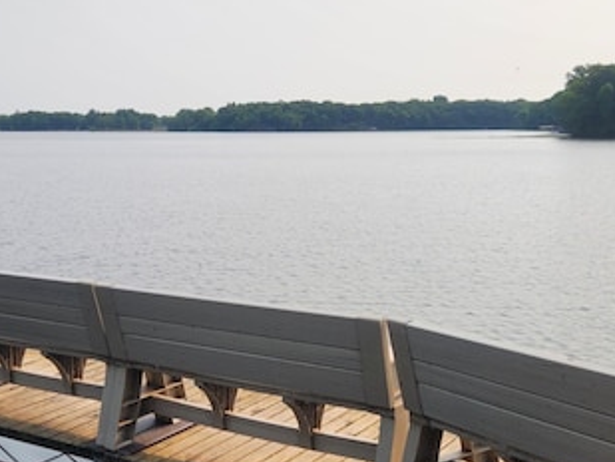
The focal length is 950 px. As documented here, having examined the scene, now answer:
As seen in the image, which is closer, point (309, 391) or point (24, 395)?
point (309, 391)

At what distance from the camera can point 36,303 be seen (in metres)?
6.43

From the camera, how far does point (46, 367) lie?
826cm

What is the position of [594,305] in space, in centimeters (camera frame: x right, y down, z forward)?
(618, 163, 2073)

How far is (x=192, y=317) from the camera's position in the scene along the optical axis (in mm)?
5679

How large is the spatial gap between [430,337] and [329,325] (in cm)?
67

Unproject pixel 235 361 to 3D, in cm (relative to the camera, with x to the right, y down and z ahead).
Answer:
(-42, 77, 560)

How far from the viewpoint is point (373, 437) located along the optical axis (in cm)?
635

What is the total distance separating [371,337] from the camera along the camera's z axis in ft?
16.2

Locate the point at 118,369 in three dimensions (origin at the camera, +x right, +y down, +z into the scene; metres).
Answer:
(-1.25, 0.92, 6.22)

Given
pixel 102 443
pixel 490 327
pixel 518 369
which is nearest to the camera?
pixel 518 369

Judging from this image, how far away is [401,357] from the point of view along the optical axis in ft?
15.9

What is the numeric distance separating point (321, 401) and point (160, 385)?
1.66 metres

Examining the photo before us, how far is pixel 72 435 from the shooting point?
258 inches

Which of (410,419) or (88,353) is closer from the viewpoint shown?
(410,419)

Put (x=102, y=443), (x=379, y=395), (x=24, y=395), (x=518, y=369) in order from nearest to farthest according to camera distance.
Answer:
1. (x=518, y=369)
2. (x=379, y=395)
3. (x=102, y=443)
4. (x=24, y=395)

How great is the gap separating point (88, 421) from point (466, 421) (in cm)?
336

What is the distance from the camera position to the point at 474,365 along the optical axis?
4430 millimetres

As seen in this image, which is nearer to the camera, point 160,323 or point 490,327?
point 160,323

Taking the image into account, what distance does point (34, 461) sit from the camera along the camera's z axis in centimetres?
1034

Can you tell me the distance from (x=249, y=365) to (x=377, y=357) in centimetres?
92

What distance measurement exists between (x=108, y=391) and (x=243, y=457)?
100 centimetres

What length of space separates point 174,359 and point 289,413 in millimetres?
1290
